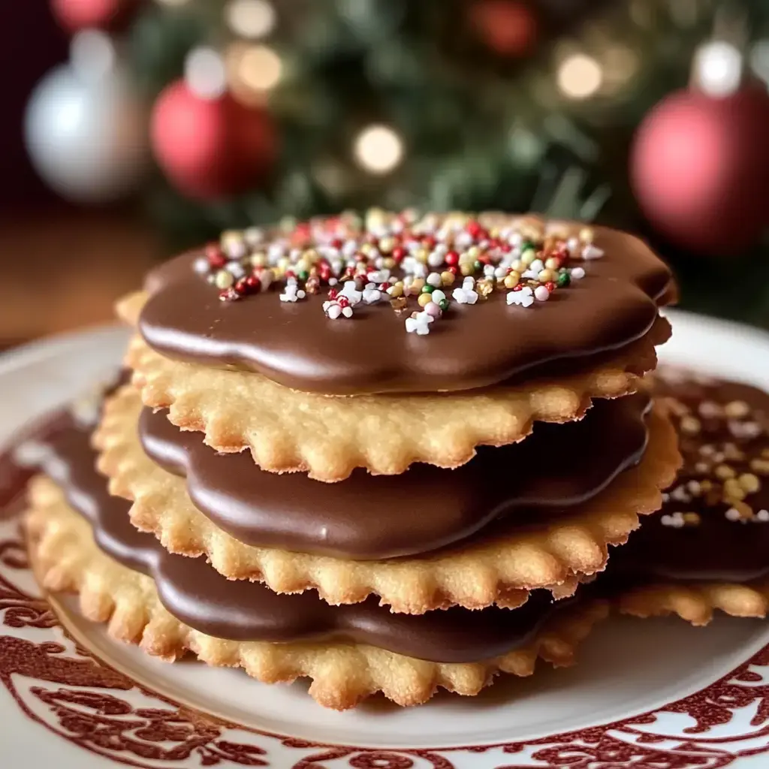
Q: State how much farther from the camera the silver ornament ball at (88,126) is than the spot at (19,514). A rough figure will do.
A: 24 cm, approximately.
Q: Estimate the real-world distance between the red ornament ball at (211,143) and the silver ornament ball at (88,126). A rough figure will do.
A: 9 cm
Q: Ranking the spot at (61,583) and the spot at (622,128) by distance from the camera, which comes out farther?
A: Looks like the spot at (622,128).
Q: Let me know the depth of the red ornament ball at (211,143). A rough figure will do.
A: It's about 55 cm away.
Q: What is the distance between the camera and the spot at (625,599)? A rough figure will do.
A: Depth: 33 cm.
Q: Distance between the spot at (61,583) and the spot at (625,599) please
A rough figure will do.
A: Roughly 13 cm in a straight line.
